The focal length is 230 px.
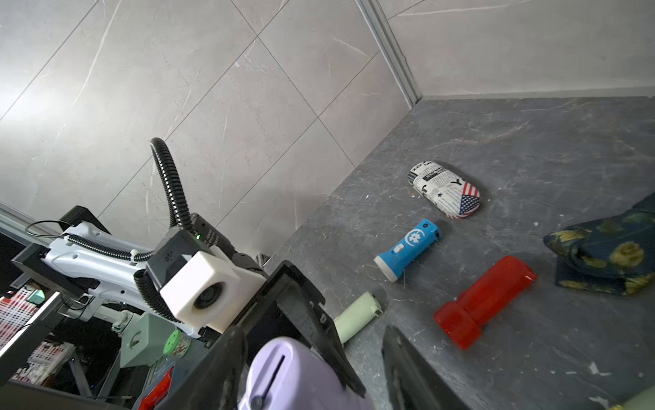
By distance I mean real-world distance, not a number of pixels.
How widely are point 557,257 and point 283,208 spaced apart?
642 millimetres

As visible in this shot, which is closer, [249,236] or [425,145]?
[425,145]

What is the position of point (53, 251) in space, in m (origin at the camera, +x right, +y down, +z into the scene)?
(-0.344, 0.057, 0.301)

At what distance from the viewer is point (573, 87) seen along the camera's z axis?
40.2 centimetres

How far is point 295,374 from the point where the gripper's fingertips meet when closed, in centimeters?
2.7

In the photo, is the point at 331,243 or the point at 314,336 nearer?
the point at 314,336

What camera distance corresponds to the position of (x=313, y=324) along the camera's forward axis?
0.161m

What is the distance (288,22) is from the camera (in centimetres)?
60.2

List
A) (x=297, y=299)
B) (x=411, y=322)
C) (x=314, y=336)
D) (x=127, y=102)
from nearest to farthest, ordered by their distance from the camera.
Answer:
1. (x=314, y=336)
2. (x=297, y=299)
3. (x=411, y=322)
4. (x=127, y=102)

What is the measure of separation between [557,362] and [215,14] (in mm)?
816

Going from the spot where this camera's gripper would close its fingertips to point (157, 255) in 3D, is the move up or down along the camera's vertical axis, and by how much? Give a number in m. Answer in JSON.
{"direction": "up", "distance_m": 0.023}

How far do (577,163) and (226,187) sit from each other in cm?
73.6

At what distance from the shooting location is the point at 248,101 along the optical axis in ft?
2.083

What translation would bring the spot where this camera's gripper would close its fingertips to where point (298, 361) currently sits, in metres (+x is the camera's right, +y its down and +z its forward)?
(-0.009, 0.019, 0.014)

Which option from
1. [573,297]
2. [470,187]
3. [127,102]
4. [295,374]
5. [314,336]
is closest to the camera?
[295,374]

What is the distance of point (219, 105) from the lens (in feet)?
2.023

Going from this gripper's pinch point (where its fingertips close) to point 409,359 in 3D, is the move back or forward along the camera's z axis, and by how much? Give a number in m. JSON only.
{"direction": "back", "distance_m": 0.023}

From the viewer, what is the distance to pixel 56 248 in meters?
0.303

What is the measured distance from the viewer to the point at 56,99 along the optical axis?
0.516 meters

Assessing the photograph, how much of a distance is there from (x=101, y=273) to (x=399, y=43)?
82.8 centimetres

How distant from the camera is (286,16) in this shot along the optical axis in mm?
597

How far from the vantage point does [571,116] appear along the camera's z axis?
14.25 inches

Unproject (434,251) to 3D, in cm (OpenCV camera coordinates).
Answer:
(19.8, 7.2, 38.2)

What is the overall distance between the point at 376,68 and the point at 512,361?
720mm

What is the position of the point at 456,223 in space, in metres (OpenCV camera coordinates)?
(0.237, 0.029, 0.386)

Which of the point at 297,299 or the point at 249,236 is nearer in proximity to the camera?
the point at 297,299
